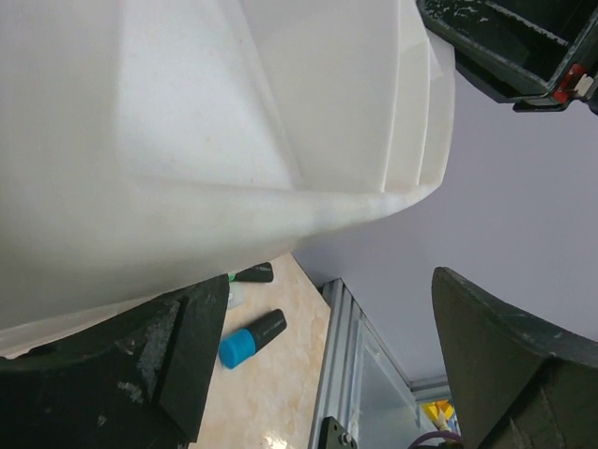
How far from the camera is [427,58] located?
206 millimetres

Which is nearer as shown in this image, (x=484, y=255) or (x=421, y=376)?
(x=484, y=255)

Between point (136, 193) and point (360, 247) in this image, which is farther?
point (360, 247)

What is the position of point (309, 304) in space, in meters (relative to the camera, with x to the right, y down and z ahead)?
(0.014, 0.104, 0.525)

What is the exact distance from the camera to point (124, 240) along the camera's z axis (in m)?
0.084

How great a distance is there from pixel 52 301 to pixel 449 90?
0.213 m

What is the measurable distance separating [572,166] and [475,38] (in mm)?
367

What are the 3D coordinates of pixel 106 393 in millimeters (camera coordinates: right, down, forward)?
(-33, 29, 71)

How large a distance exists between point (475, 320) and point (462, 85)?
0.414m

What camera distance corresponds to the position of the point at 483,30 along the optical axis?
8.01 inches

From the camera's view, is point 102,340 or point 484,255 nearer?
point 102,340

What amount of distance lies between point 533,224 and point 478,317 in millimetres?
509

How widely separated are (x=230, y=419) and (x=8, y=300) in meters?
0.299

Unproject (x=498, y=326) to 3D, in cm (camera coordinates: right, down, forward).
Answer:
(4.4, 2.3, 8.7)

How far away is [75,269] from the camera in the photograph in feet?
0.265

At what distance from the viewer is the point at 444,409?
30.73 inches

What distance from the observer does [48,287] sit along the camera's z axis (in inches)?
3.26

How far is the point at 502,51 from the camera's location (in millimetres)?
204

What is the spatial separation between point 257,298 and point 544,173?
0.382 meters

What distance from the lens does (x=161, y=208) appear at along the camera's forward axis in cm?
8.9

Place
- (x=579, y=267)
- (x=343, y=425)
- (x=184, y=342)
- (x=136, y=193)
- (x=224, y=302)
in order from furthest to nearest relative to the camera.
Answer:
(x=579, y=267) > (x=343, y=425) > (x=224, y=302) > (x=184, y=342) > (x=136, y=193)

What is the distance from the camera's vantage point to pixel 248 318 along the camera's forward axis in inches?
16.09

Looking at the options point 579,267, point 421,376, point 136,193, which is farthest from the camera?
point 421,376
